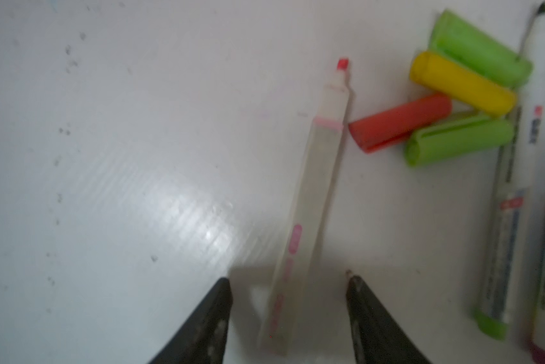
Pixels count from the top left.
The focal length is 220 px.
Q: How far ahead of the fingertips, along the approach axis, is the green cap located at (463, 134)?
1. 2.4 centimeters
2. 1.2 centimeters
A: 1.
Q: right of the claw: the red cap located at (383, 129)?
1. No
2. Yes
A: 2.
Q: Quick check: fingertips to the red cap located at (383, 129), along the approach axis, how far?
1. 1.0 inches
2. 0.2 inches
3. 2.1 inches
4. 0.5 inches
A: 1.
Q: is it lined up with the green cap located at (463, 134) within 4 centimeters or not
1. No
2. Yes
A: 1.
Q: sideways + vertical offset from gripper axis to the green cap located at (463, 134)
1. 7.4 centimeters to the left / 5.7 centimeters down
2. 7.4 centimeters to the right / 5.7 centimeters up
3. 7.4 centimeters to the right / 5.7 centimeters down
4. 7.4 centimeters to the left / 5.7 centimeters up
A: 2.
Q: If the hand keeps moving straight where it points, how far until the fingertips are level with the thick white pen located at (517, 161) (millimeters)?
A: 20 millimeters
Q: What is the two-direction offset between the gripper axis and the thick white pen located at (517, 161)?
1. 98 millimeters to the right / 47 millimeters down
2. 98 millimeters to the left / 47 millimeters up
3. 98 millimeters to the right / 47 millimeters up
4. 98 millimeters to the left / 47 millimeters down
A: 3.
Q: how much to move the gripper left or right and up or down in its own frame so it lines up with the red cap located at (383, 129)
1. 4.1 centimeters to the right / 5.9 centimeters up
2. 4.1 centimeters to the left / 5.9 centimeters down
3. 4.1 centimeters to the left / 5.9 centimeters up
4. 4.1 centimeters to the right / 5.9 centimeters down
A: 1.
